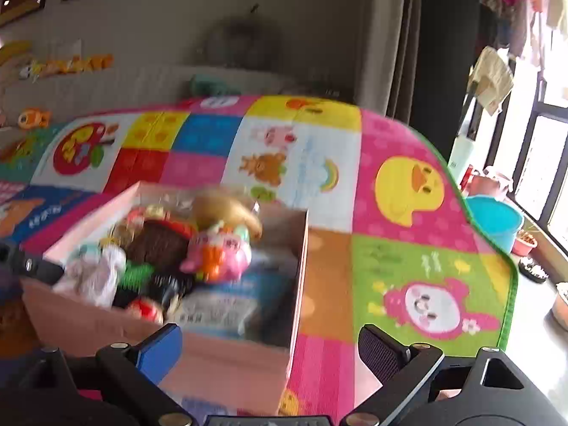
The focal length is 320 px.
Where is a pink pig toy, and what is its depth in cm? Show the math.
Position in the image: (220, 256)
Endpoints: (191, 240), (249, 264)
Size in the image = sqrt((249 - 191)**2 + (264 - 240)**2) = 63 px
Physical size ~ 4.9 cm
Depth = focal length * physical size / size in the image = 320 * 4.9 / 63 = 24.9 cm
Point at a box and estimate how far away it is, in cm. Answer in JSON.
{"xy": [232, 373], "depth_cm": 17.4}
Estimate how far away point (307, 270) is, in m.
0.353
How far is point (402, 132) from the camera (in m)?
0.495
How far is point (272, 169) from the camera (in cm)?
47.1
